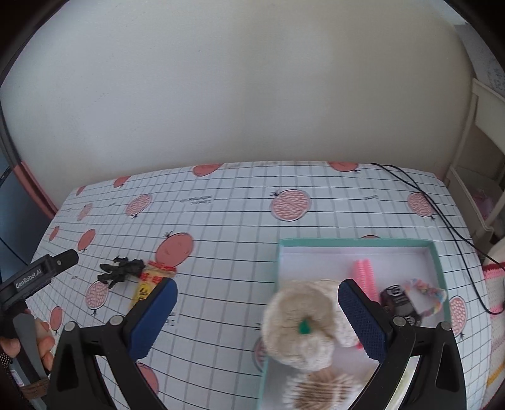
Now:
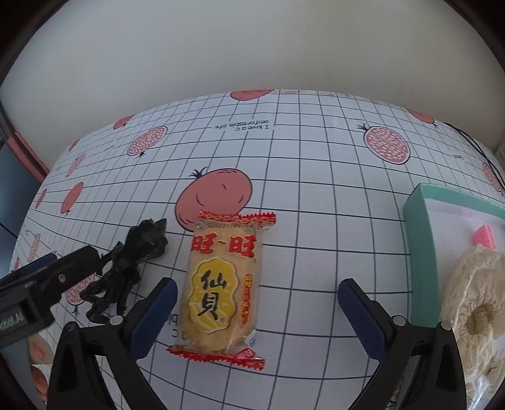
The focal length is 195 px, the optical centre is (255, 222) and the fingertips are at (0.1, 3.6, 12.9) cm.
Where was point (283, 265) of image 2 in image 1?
[200, 286]
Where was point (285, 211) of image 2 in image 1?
[207, 258]
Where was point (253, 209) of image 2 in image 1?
[192, 258]
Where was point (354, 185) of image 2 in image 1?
[250, 241]
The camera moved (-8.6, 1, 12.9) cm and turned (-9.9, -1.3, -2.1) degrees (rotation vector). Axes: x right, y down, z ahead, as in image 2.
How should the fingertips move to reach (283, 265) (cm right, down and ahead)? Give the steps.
Same point in image 1: (200, 286)
Lens distortion: too large to triangulate
Estimated depth ≈ 12.7 cm
Right of the camera = (x − centre x) × depth ÷ focal length = (283 − 255) × 12.7 ÷ 195 = 1.8 cm
Down from the camera = (y − centre y) × depth ÷ focal length = (265 − 222) × 12.7 ÷ 195 = 2.8 cm
Offset = (right, down, depth) − fingertips = (1.8, 2.8, 12.7) − (0.1, 3.6, 12.9) = (1.7, -0.8, -0.2) cm
Would closing now pinch that exact spot? yes
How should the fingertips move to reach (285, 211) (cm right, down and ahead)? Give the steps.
Same point in image 1: (207, 258)
Lens distortion: small
Without the rotation = (207, 258) rotated by (9.9, 1.3, 2.1) degrees = (212, 222)
Disparity in x = 212 − 285 = -73 px
Pixels from centre = 212 − 255 = -43 px
Depth = (focal length × move right − pixels from centre × move ahead) ÷ disparity = (195 × (-8.6) − (-43) × 12.9) ÷ (-73) = (-1677 − (-554.7)) ÷ (-73) = -1122.3 ÷ (-73) = 15.4 cm
Right of the camera = (x − centre x) × depth ÷ focal length = (285 − 255) × 15.4 ÷ 195 = 2.4 cm
Down from the camera = (y − centre y) × depth ÷ focal length = (211 − 222) × 15.4 ÷ 195 = -0.9 cm
Offset = (right, down, depth) − fingertips = (2.4, -0.9, 15.4) − (0.1, 3.6, 12.9) = (2.3, -4.5, 2.5) cm
Would closing now pinch that exact spot? no
